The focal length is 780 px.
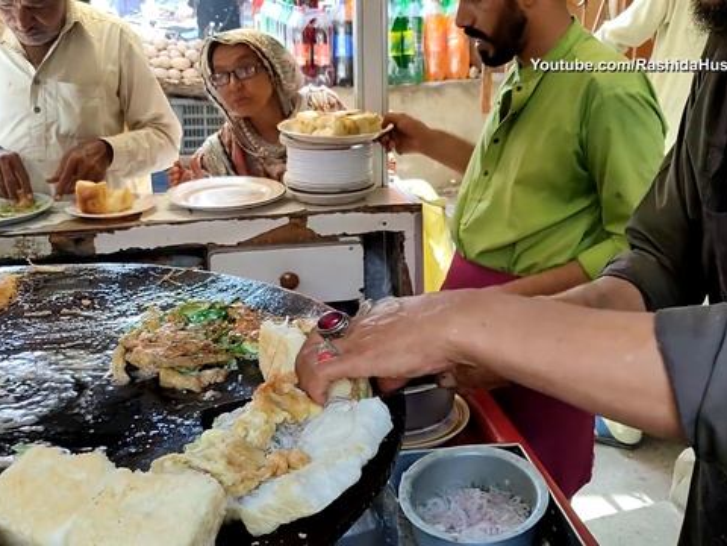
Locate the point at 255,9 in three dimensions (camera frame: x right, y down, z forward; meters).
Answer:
(-0.59, -1.43, 4.26)

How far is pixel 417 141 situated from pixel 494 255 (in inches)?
25.5

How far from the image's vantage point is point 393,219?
104 inches

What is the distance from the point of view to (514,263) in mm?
2202

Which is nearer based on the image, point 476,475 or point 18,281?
point 476,475

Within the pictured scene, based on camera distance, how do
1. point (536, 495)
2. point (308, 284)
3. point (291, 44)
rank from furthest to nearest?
point (291, 44) > point (308, 284) > point (536, 495)

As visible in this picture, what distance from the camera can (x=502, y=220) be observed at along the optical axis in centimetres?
219

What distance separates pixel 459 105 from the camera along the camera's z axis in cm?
616

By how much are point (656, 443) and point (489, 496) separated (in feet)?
8.54

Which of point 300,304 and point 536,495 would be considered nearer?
point 536,495

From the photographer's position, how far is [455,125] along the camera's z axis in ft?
20.3

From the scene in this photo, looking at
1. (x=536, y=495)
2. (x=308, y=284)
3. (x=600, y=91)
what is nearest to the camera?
(x=536, y=495)

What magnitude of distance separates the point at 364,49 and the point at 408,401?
1453 mm

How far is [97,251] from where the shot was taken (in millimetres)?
2492

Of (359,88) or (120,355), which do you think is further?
(359,88)

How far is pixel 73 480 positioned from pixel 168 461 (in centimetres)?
13

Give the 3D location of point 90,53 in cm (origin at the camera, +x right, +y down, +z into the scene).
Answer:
(-111, -89, 320)

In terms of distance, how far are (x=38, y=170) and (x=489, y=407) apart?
2252mm

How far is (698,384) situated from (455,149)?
191 centimetres

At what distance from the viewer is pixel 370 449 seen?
1.18 metres

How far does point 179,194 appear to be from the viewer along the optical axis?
107 inches

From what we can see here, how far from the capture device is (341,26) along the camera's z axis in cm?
372

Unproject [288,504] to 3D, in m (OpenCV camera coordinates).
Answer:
(-0.10, 0.32, 1.07)
